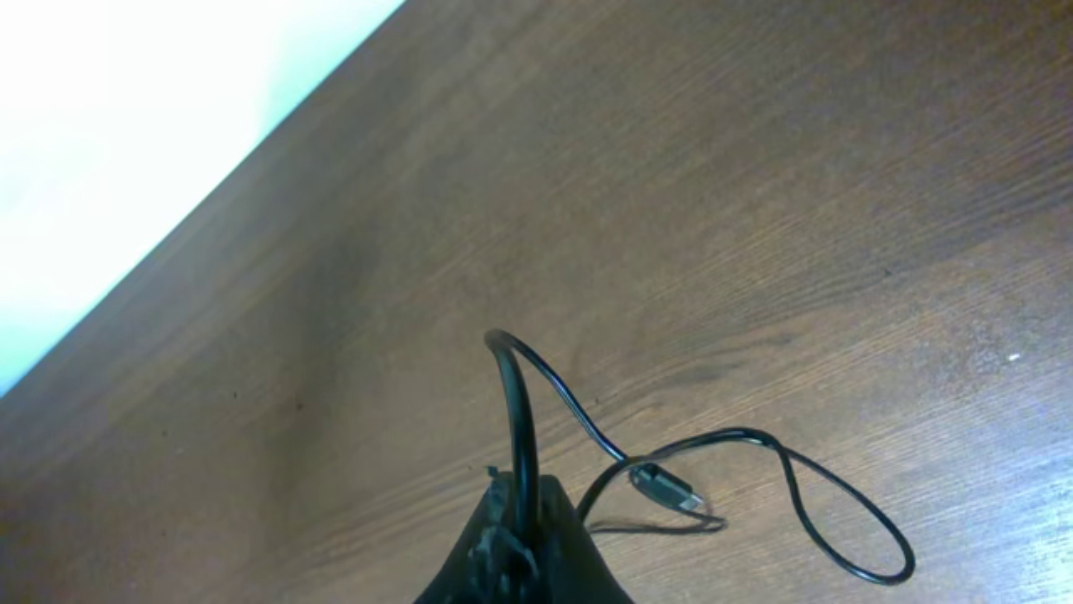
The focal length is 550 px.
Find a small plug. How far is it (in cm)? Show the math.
Location: (654, 480)
Opposite edges: (632, 468), (696, 508)
Apparent size = √((696 - 632)² + (508 - 468)²) = 75 px
Physical size ≈ 5.0 cm
Depth = focal length × physical size / apparent size = 550 × 5.0 / 75 = 36.7 cm
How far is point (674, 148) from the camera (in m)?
0.39
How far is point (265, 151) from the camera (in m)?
0.57
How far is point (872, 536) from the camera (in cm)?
32.9
